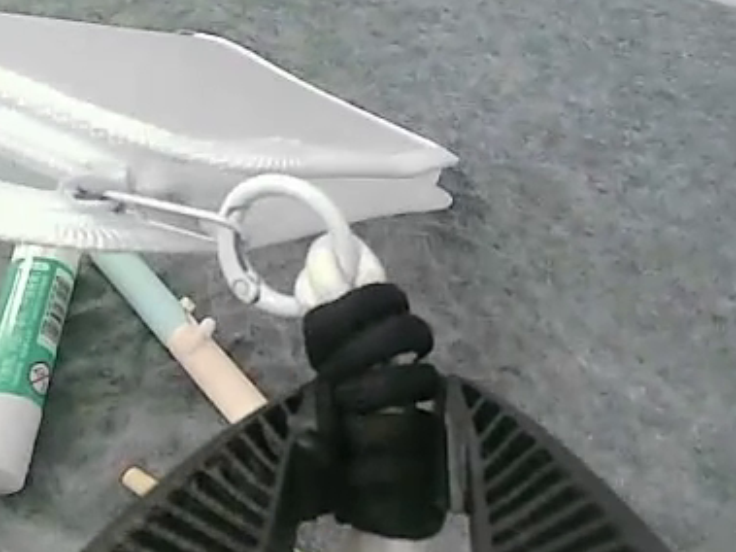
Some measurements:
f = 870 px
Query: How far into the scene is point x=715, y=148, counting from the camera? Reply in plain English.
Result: It's roughly 40.5 cm from the lens.
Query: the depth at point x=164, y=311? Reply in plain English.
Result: It's about 28.8 cm away.
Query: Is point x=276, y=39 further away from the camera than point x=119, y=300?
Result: Yep
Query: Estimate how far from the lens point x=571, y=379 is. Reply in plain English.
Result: 31.4 cm or so.
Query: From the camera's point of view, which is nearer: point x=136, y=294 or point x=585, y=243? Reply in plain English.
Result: Point x=136, y=294 is closest.
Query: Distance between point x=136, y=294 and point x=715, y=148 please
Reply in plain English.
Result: My estimate is 27.4 cm.
